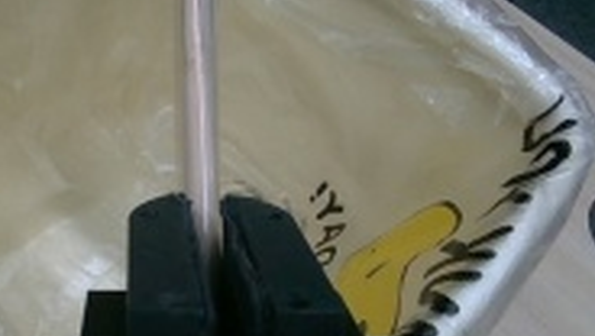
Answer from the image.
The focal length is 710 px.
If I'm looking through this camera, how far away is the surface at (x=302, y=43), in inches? 9
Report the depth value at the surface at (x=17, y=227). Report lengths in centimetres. 26
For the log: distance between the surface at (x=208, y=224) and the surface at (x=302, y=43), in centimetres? 14
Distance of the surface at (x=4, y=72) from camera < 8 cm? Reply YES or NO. NO
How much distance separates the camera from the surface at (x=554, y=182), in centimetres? 18
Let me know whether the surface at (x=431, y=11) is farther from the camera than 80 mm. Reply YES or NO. YES
